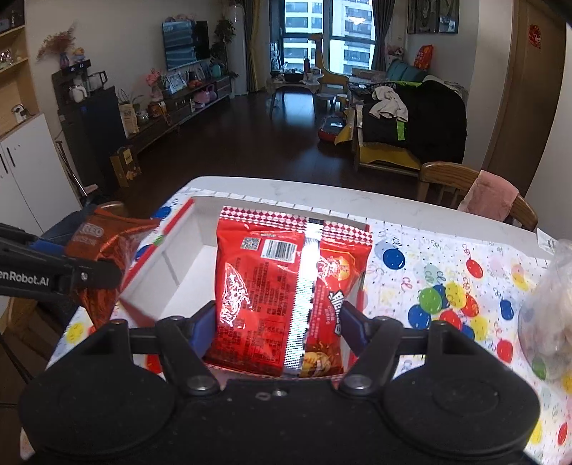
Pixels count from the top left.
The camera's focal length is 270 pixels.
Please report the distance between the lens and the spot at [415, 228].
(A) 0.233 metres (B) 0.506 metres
B
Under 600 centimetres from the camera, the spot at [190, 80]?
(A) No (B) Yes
B
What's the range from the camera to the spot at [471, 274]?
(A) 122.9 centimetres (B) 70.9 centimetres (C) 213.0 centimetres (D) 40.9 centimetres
D
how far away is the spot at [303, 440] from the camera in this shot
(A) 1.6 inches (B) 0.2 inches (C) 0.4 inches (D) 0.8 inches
A
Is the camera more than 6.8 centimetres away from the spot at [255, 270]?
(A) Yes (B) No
A
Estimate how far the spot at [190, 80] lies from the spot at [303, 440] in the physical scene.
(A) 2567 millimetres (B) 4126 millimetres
B
